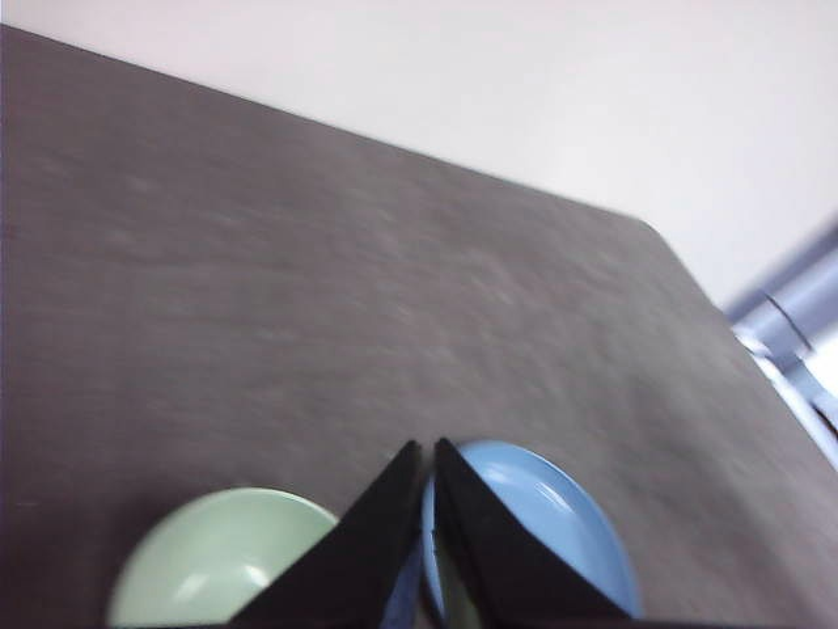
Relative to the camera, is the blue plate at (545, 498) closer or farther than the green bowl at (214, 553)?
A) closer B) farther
B)
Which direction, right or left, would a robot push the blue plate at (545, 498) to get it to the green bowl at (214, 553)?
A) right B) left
B)
